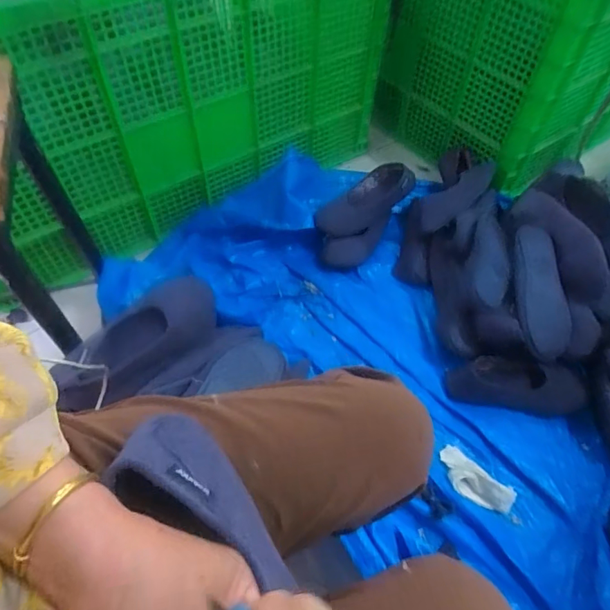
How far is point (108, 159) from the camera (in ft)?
2.85

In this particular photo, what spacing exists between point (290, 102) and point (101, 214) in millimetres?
498

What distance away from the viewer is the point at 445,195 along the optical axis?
3.702 ft

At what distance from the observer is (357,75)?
1.13 meters

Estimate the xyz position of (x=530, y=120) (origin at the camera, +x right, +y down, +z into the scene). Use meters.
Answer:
(0.497, -0.406, 1.014)

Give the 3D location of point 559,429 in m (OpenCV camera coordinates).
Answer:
(0.474, 0.233, 0.859)

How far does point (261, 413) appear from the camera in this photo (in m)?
0.35

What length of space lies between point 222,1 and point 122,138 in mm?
297

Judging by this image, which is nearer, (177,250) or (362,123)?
(177,250)

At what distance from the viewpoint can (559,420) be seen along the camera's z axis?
2.837ft

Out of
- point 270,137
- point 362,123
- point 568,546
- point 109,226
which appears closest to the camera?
point 568,546

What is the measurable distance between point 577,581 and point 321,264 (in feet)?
2.40

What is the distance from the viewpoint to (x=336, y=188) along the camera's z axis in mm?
1178

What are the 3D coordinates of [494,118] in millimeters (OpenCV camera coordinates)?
(448, -441, 1090)

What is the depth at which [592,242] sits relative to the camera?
822 mm

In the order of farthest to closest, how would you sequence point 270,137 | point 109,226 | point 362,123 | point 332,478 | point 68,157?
point 362,123 → point 270,137 → point 109,226 → point 68,157 → point 332,478

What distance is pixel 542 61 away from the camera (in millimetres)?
933

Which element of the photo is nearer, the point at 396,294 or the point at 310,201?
the point at 396,294

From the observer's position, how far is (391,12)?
1.07 m

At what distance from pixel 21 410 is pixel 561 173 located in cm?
98.8

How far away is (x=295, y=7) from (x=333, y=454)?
89.4cm

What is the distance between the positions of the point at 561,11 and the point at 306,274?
0.69 m
